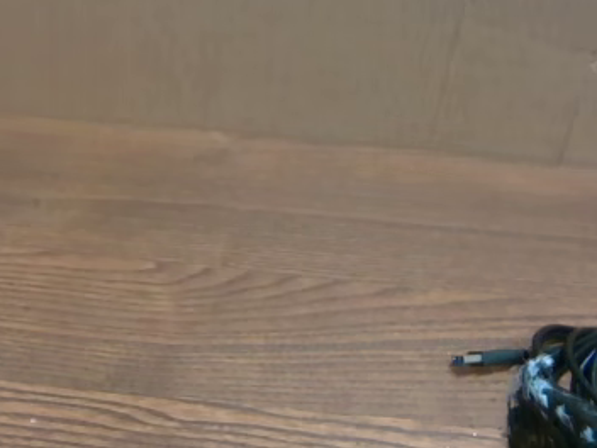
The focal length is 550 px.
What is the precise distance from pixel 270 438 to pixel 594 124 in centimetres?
52.1

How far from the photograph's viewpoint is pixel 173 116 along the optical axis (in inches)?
24.25

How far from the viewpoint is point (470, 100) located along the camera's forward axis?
608 millimetres

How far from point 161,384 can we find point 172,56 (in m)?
0.389

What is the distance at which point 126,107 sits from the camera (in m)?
0.610

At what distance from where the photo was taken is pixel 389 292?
0.404 m

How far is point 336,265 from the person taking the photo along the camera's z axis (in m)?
0.425

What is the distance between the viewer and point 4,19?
56.0cm

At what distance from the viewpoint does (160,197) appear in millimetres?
482

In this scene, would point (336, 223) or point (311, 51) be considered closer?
point (336, 223)

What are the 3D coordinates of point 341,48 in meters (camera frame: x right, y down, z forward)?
(0.044, -0.184, 0.578)

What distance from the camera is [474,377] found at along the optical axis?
342mm

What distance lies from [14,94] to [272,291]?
42.2 cm

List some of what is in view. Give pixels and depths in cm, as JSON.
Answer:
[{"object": "brown cardboard wall", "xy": [248, 16], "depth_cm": 56.1}]

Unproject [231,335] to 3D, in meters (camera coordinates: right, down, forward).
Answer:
(-0.043, 0.070, 0.348)

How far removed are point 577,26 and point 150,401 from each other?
1.767 feet

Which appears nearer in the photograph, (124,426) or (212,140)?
(124,426)

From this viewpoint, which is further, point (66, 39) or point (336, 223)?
point (66, 39)
